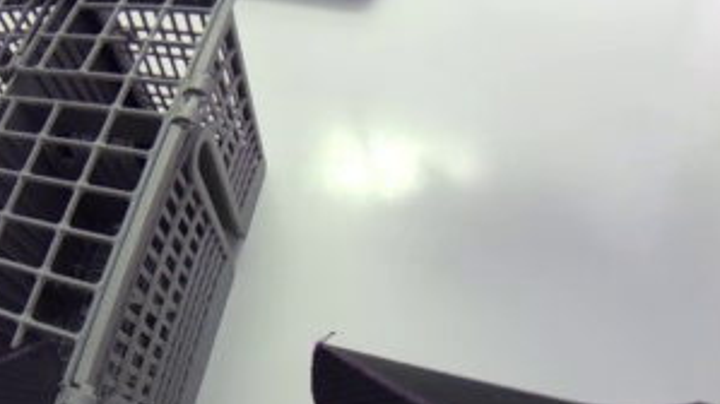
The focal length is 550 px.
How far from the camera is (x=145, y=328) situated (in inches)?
6.27

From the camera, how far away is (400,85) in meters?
0.319

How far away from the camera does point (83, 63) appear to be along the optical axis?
0.177 metres

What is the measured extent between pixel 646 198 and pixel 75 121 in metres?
0.294

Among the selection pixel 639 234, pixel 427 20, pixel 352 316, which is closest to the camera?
pixel 352 316

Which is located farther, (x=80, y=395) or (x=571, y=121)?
(x=571, y=121)

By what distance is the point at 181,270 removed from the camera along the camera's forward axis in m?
0.183

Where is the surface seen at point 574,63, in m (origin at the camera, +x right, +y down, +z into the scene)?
(0.146, -0.088, 0.335)

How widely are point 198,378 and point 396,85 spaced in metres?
0.198

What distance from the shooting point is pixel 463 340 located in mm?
248

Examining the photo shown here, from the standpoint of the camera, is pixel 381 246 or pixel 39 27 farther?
pixel 381 246

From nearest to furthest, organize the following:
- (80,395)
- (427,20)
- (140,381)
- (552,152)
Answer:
1. (80,395)
2. (140,381)
3. (552,152)
4. (427,20)

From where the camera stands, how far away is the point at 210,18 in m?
0.178

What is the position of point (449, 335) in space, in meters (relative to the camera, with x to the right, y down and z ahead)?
(0.043, 0.061, 0.248)

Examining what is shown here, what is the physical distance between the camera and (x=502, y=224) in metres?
0.277

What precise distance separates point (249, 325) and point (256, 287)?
0.064 ft

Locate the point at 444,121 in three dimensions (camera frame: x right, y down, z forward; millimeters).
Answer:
(49, -45, 307)

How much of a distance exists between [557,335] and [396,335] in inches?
3.19

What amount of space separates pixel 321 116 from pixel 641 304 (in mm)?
205

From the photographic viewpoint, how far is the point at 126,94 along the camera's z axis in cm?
16.8

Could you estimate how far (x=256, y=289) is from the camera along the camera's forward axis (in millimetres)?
255

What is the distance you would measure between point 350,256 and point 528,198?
0.102m

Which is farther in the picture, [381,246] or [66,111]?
[381,246]
